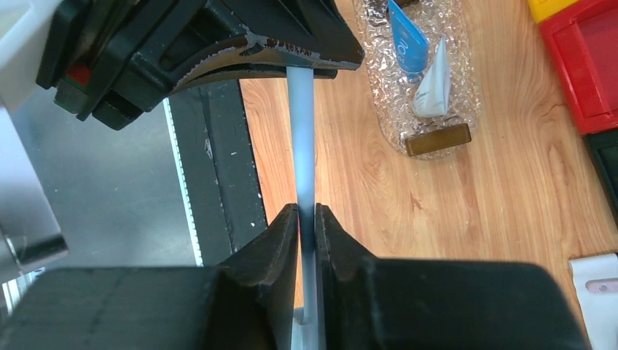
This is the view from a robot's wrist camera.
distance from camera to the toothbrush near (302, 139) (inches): 6
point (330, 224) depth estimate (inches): 4
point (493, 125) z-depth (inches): 14
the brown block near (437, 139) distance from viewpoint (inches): 12
